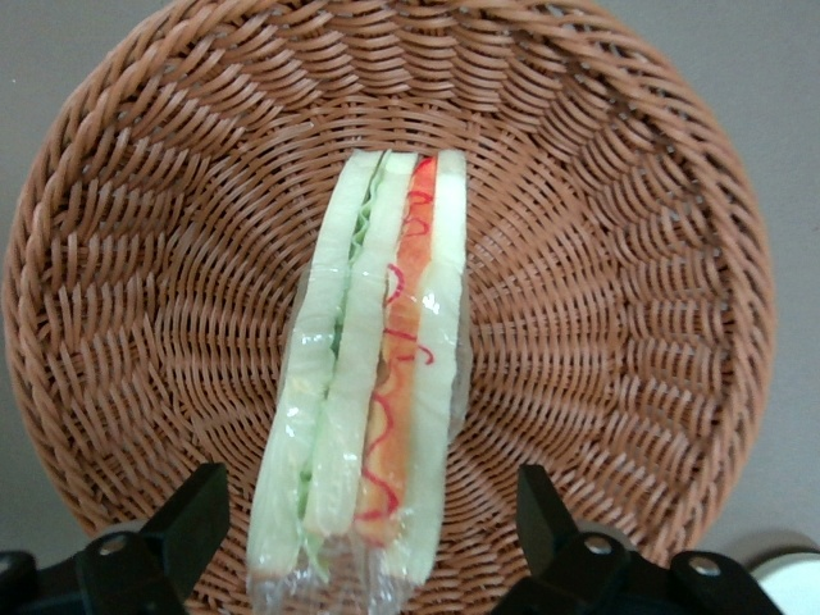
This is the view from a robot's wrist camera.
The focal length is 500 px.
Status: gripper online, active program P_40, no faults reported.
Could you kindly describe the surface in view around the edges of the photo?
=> It is a plain grey surface.
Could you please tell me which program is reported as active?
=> P_40
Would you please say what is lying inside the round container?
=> A wrapped sandwich
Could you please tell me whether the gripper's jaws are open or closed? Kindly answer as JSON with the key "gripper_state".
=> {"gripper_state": "open"}
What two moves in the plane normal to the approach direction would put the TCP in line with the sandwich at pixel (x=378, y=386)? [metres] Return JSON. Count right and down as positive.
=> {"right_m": 0.002, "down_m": -0.035}
